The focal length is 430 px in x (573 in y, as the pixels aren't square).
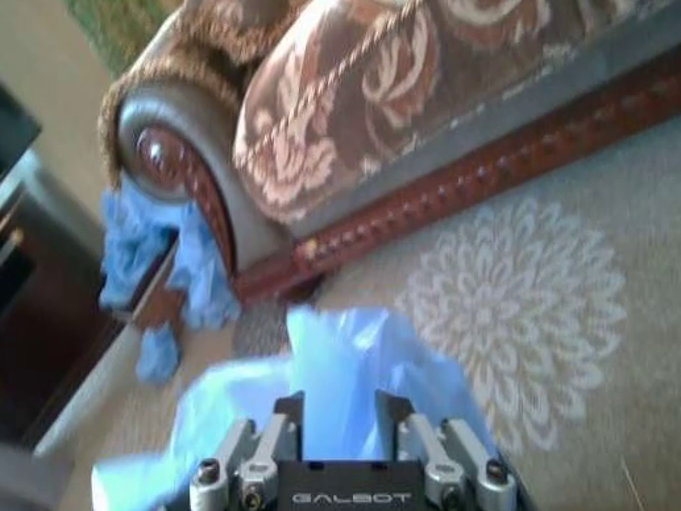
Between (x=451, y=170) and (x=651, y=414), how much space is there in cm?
43.5

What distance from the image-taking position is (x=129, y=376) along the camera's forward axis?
1.658m

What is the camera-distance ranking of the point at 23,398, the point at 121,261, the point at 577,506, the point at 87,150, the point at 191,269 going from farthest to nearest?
the point at 87,150 → the point at 23,398 → the point at 121,261 → the point at 191,269 → the point at 577,506

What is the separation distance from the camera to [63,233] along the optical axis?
2.089 m

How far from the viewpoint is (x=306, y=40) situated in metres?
0.756

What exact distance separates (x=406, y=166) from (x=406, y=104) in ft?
0.563

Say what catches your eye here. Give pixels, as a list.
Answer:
- garbage bag (344, 349)

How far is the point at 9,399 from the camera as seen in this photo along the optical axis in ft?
6.088

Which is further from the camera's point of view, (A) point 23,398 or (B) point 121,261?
(A) point 23,398

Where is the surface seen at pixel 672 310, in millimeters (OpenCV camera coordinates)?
(476, 59, 639)

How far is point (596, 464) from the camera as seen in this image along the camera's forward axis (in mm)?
598

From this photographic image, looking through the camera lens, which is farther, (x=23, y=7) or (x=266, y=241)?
(x=23, y=7)

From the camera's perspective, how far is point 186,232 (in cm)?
138.6

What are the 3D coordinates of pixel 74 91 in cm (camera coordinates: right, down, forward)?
(-144.1, -66.7, 223.6)

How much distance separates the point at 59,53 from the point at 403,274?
85.71 inches

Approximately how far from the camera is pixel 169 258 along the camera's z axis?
1.546m

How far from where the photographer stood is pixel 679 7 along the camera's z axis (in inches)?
24.85

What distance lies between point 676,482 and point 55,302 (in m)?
2.287
